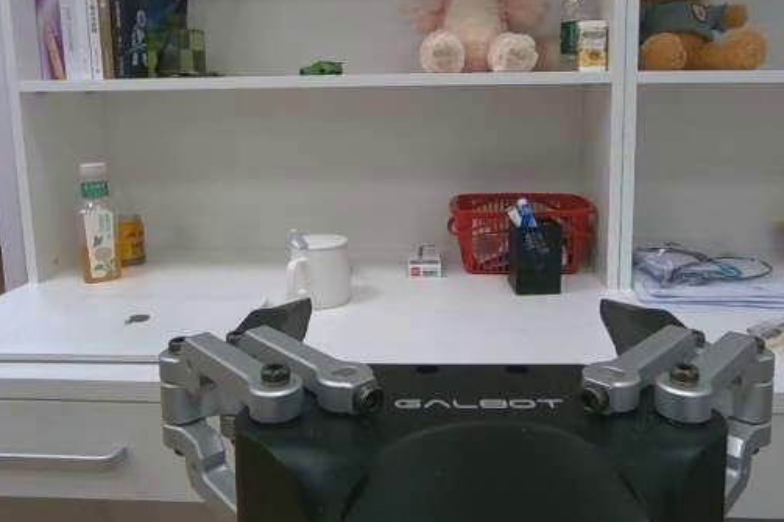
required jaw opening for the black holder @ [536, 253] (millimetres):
80
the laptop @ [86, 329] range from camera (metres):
0.811
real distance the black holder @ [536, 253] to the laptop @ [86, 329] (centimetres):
64.6
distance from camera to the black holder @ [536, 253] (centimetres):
95.2
